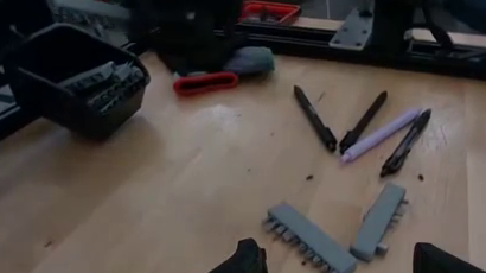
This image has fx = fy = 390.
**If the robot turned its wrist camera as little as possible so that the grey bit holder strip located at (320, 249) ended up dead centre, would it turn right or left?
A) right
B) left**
A

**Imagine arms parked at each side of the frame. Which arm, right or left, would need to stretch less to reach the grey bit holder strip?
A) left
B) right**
B

